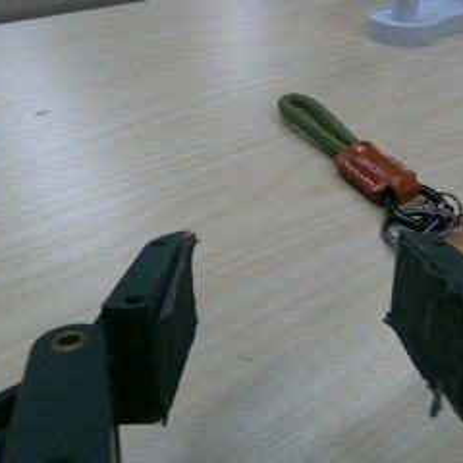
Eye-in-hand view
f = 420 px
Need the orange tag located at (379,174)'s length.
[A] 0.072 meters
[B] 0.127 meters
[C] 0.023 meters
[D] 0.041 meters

[D] 0.041 meters

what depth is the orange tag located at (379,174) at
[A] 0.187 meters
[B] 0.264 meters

[A] 0.187 meters

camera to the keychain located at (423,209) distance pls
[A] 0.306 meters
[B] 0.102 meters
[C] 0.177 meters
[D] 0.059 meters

[C] 0.177 meters

